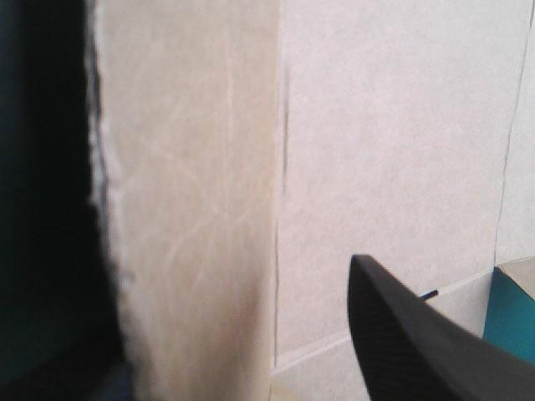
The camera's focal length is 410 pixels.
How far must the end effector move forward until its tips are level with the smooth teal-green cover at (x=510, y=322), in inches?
About 4.6 inches.

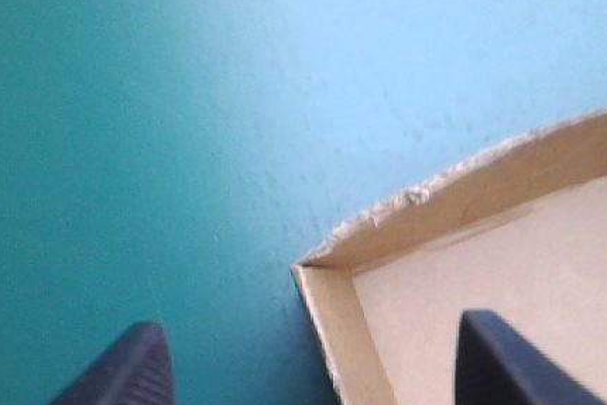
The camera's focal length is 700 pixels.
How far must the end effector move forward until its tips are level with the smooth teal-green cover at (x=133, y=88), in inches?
About 11.1 inches.

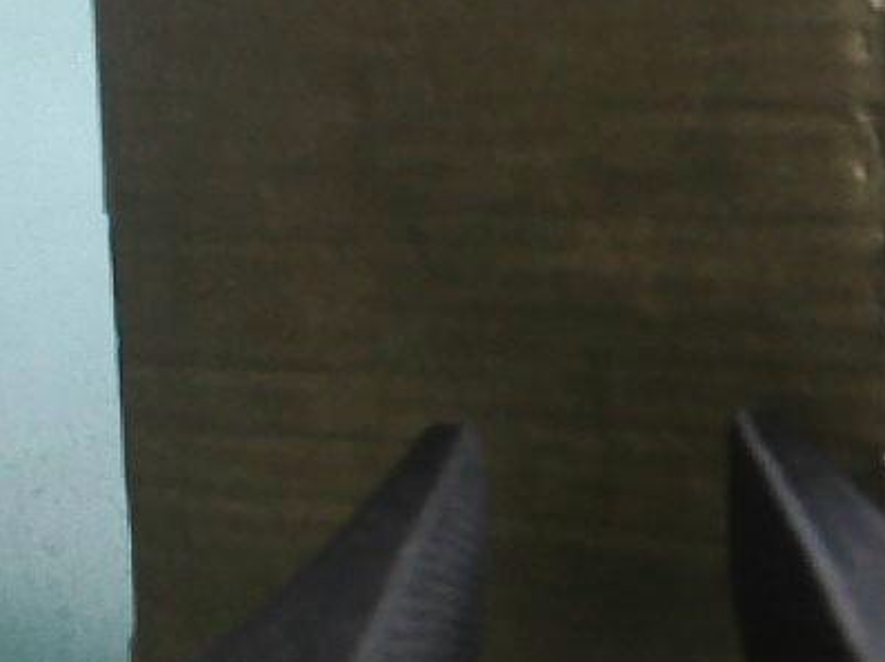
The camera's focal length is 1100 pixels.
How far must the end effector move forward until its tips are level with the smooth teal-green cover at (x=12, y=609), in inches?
About 8.7 inches.

